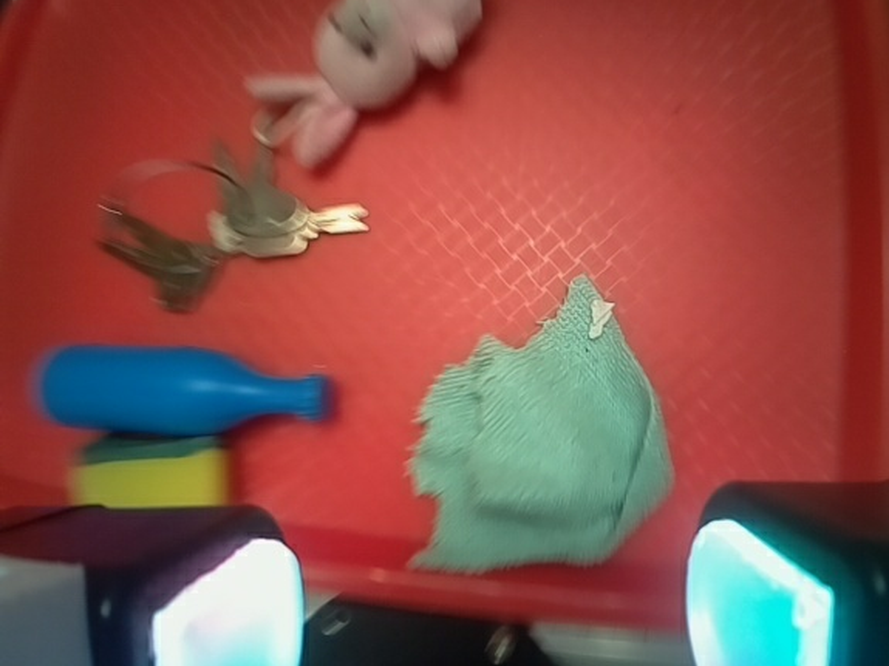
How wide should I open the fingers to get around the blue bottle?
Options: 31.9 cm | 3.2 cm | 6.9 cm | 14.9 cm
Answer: 3.2 cm
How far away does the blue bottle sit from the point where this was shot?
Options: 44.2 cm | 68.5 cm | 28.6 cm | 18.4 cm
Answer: 18.4 cm
